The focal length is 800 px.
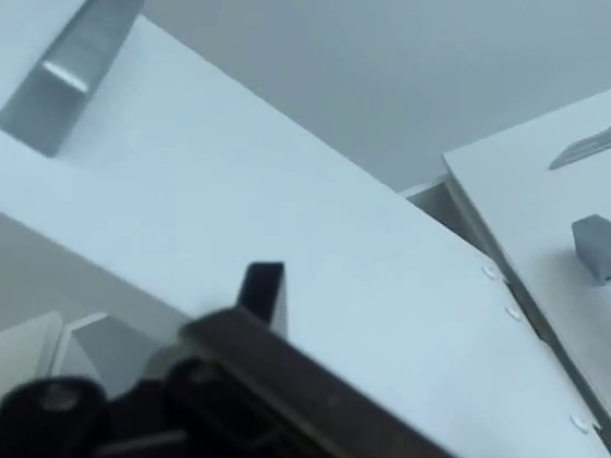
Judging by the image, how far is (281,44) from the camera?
19.46 inches

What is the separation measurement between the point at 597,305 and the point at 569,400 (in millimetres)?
52

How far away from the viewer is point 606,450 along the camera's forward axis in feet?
0.880

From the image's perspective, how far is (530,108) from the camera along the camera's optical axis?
525mm

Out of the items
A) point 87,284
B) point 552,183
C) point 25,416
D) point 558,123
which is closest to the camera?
point 25,416

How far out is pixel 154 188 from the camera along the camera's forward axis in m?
0.179

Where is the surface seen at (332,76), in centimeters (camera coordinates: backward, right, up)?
(-50.6, 1.8, 9.8)

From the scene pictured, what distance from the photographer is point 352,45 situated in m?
0.498

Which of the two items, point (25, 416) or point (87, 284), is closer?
point (25, 416)

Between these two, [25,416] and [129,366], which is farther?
[129,366]

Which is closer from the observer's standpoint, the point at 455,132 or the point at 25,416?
the point at 25,416

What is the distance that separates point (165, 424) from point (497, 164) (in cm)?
35.4

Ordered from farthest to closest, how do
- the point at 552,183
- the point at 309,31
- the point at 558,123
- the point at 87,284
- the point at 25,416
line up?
the point at 309,31, the point at 558,123, the point at 552,183, the point at 87,284, the point at 25,416

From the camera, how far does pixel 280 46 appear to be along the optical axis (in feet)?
1.624

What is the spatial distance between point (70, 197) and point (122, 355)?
0.367 metres

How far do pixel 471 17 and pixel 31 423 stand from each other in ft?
1.467

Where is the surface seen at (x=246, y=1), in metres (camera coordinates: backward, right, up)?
(-0.481, -0.036, 0.139)

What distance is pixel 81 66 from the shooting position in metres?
0.166

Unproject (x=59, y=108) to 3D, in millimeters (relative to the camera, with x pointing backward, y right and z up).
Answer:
(-161, -49, 24)

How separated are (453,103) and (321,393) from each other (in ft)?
1.455

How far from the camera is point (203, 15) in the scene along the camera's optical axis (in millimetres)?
483

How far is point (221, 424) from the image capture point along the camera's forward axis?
102mm

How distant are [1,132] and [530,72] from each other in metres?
0.423
